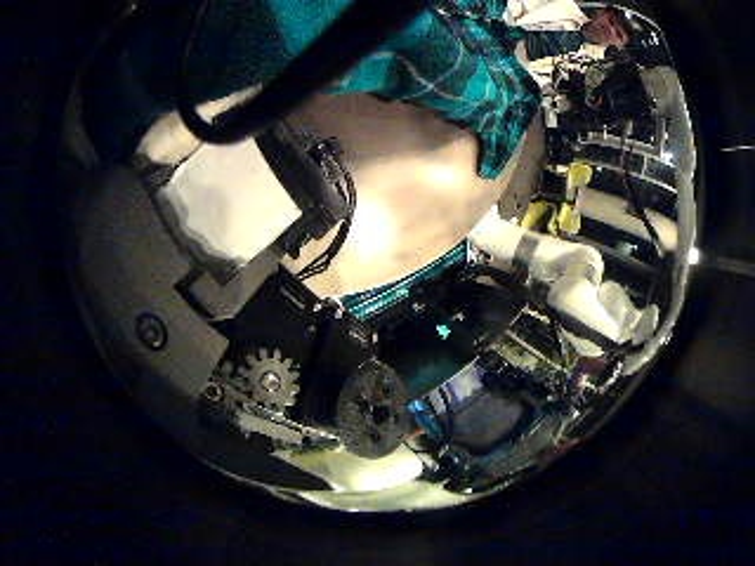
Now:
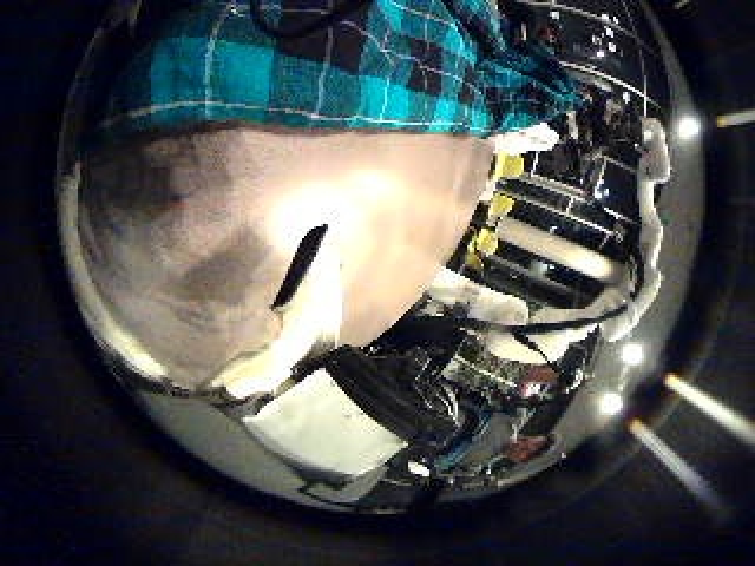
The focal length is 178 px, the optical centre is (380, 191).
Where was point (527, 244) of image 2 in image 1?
[609, 218]
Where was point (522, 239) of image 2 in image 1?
[603, 213]
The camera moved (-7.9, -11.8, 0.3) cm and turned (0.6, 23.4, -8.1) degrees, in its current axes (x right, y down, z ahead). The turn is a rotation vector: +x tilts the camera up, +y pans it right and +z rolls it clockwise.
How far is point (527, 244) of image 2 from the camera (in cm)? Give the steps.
Match in image 1: (609, 218)
Lens distortion: too large to triangulate
Depth ~ 290.6 cm
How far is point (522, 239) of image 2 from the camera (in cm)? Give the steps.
Match in image 1: (603, 213)
Lens distortion: too large to triangulate
Depth ~ 296.9 cm
